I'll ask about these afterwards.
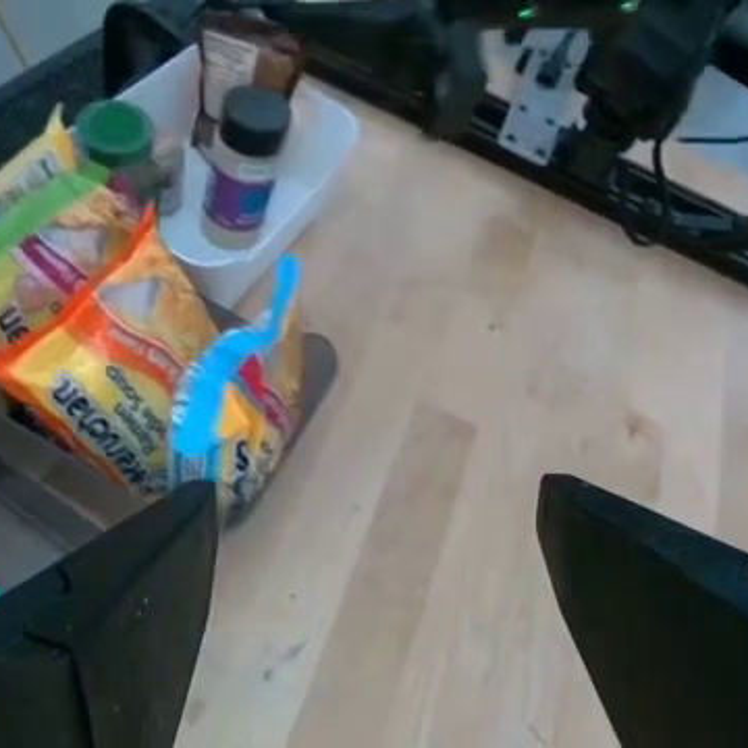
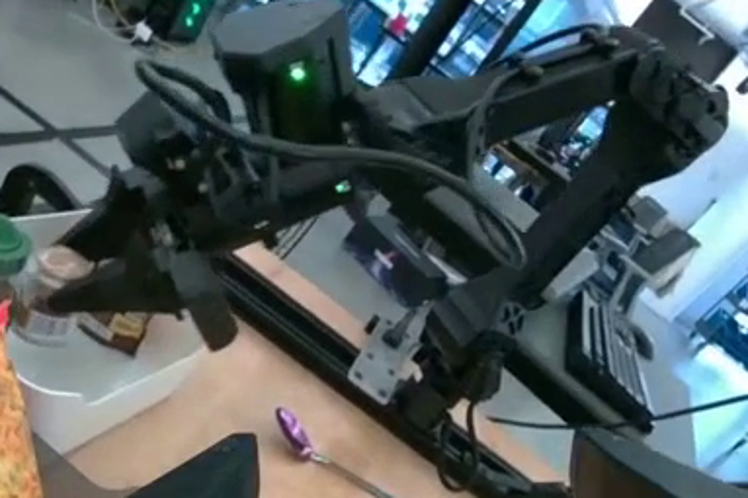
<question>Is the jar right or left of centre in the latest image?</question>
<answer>Left.</answer>
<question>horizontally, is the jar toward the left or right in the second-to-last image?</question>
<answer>Left.</answer>
